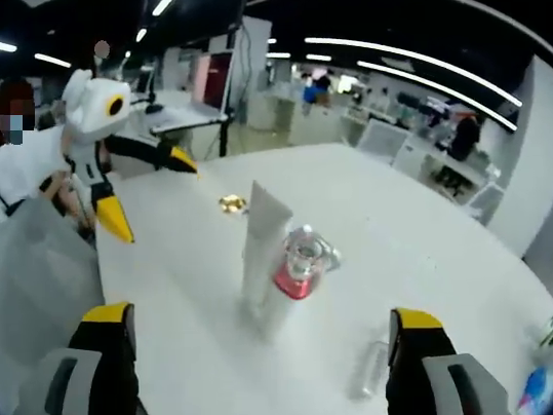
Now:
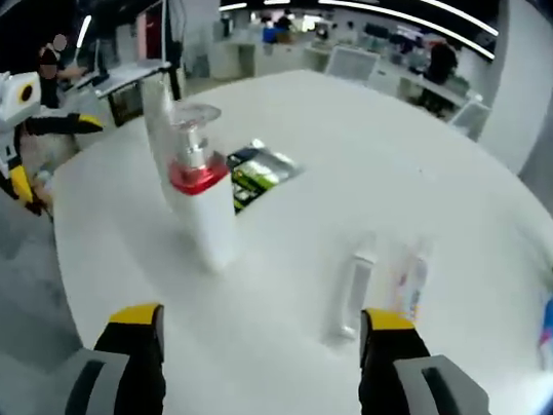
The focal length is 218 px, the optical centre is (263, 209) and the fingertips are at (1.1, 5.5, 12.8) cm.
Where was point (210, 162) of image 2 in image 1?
[310, 278]
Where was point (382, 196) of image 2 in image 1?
[401, 291]
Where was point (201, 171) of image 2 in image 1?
[303, 283]
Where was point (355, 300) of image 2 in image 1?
[377, 375]
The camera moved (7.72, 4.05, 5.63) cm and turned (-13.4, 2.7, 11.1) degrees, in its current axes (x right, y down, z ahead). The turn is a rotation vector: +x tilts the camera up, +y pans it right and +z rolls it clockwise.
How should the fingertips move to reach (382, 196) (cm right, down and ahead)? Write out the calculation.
Match in image 1: (401, 291)
Lens distortion: too large to triangulate
Depth by eye ≈ 31.1 cm
Right of the camera ≈ 19.0 cm
Down from the camera ≈ -2.0 cm
Offset = (right, down, depth) − fingertips = (19.0, -2.0, 31.1) − (1.1, 5.5, 12.8) = (17.9, -7.5, 18.3) cm
Between the fingers? no
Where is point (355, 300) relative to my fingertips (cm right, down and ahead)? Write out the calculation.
Match in image 1: (377, 375)
Lens distortion: too large to triangulate
Depth by eye ≈ 20.1 cm
Right of the camera ≈ 9.8 cm
Down from the camera ≈ 9.7 cm
Offset = (right, down, depth) − fingertips = (9.8, 9.7, 20.1) − (1.1, 5.5, 12.8) = (8.7, 4.2, 7.3) cm
Between the fingers? no
